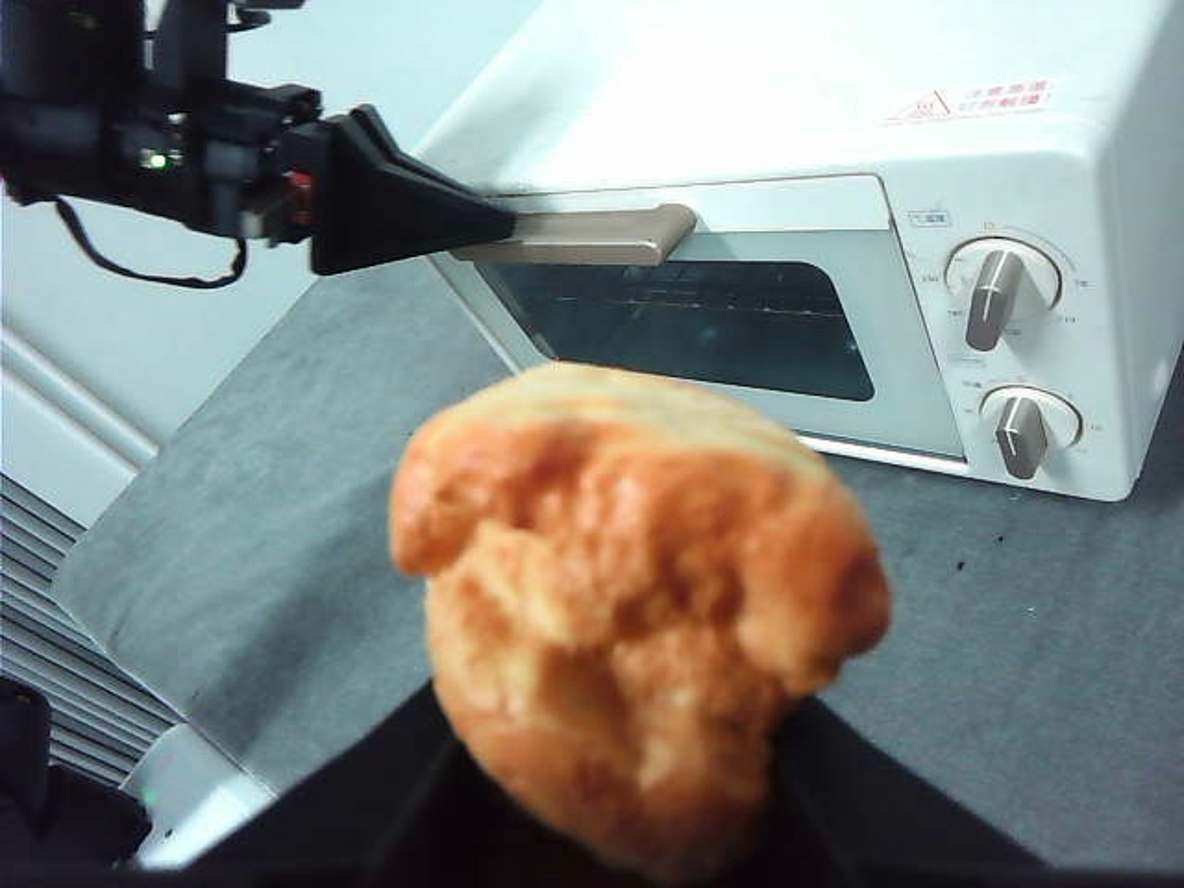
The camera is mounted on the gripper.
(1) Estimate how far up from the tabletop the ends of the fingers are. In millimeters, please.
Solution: About 264mm
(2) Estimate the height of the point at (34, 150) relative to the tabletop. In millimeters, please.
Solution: About 316mm
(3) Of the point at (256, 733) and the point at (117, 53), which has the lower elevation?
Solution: The point at (256, 733)
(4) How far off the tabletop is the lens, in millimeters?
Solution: About 363mm
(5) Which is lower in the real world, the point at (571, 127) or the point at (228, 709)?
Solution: The point at (228, 709)
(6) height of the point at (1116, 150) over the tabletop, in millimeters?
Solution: About 191mm
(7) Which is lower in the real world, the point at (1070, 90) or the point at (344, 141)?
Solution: The point at (1070, 90)
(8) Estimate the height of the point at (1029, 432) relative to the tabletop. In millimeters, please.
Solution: About 84mm
